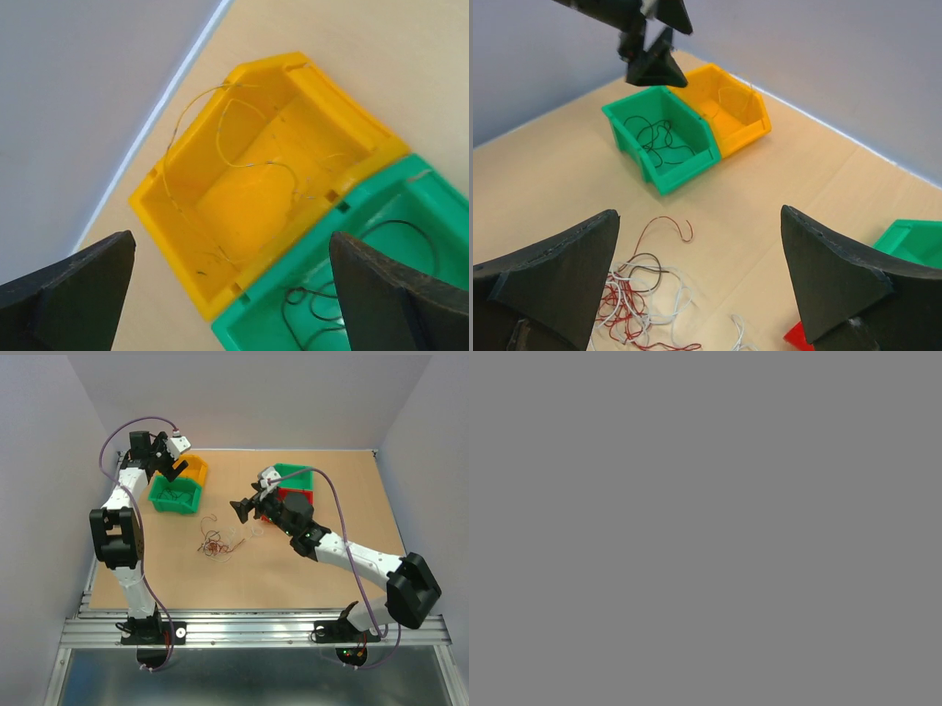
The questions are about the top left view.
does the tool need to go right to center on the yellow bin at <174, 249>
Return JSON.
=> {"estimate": false}
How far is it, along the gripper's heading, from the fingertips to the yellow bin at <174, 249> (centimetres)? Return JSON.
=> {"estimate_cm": 5.8}
